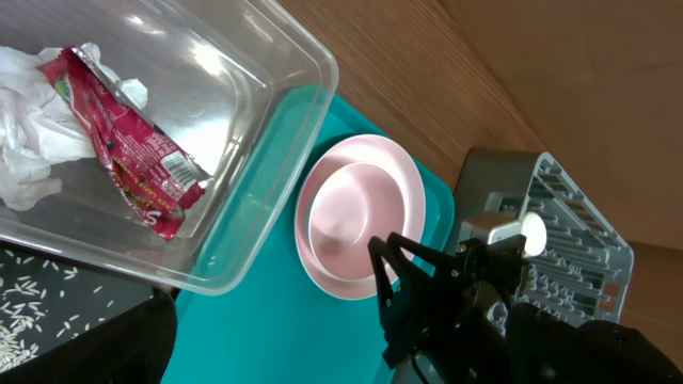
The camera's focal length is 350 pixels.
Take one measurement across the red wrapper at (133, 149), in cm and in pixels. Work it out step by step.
Physical span ≈ 12.7 cm
Opposite edges: (58, 58), (184, 210)
Apparent span = √((184 − 58)² + (210 − 58)²) = 197 px
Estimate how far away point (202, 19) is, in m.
0.278
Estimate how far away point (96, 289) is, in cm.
26.5
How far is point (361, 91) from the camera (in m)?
0.397
